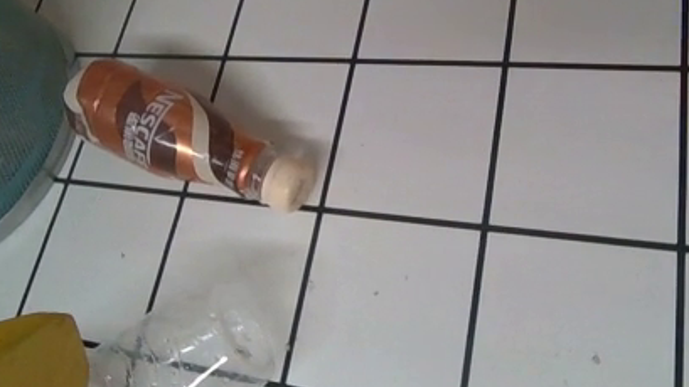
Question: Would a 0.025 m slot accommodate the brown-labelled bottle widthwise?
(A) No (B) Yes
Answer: (A) No

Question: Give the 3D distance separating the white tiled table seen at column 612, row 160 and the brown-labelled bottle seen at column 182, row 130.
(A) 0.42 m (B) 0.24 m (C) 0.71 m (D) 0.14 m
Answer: (B) 0.24 m

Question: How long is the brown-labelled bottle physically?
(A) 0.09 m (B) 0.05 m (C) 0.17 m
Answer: (C) 0.17 m

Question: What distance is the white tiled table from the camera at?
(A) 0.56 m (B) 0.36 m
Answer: (B) 0.36 m

